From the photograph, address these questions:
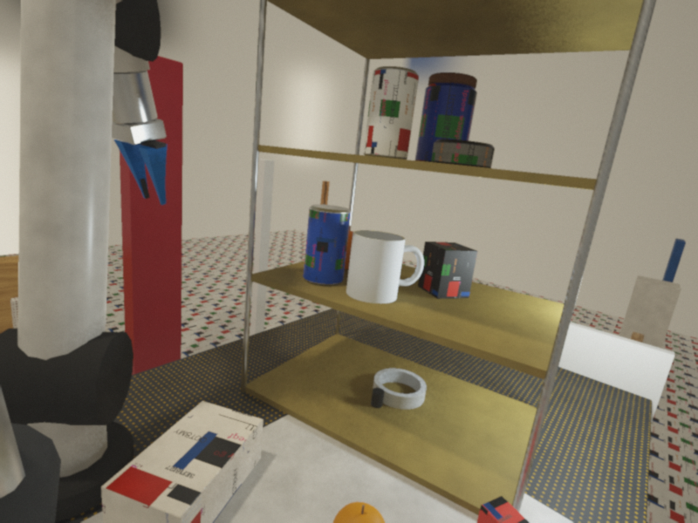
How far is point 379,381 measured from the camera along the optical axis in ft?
2.312

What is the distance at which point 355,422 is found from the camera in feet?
2.046

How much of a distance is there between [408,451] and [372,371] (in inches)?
8.74

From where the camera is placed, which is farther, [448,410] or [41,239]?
[448,410]

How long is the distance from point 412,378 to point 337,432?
203 millimetres

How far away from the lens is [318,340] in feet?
3.004

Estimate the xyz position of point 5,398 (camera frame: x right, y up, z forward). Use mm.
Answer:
(-342, -137, 391)

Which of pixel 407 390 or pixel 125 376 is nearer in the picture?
pixel 125 376

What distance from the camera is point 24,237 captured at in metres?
0.395

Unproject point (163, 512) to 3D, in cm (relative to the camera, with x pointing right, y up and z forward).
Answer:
(-17.9, -24.2, 37.9)

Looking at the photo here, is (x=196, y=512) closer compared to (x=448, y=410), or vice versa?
(x=196, y=512)

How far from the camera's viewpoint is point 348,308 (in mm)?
545

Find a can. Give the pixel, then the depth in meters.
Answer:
(326, 244), 0.600 meters

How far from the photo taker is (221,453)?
0.458m

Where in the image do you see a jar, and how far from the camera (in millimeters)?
(446, 111), 608 millimeters

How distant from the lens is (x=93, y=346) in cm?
42.3

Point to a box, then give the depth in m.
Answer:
[447,269], 0.613 m

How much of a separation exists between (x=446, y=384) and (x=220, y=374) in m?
0.432

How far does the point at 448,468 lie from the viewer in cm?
54.8

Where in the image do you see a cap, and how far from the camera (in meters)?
[377,397], 0.661 meters

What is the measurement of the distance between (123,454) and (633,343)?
37.17 inches
